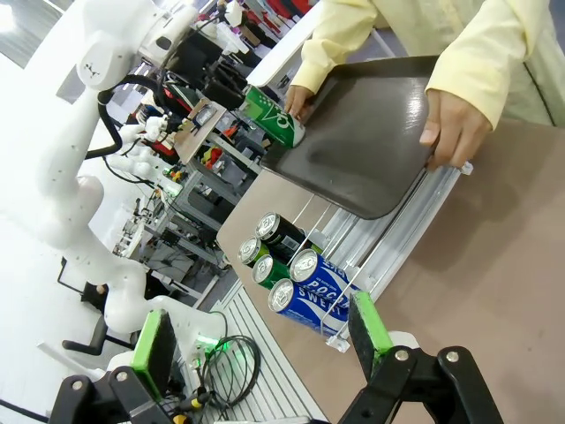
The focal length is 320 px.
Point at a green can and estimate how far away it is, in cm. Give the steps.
Location: (269, 269)
Opposite edges: (263, 285), (278, 261)
Apparent span = sqrt((278 - 263)^2 + (285 - 261)^2) = 28 px
Actual span: about 4.6 cm
Depth = focal length * actual span / apparent span = 320 * 4.6 / 28 = 52.6 cm
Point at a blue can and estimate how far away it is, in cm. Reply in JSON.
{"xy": [314, 274], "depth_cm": 43.4}
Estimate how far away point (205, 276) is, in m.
3.138
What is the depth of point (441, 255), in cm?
44.7
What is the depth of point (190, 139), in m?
2.607
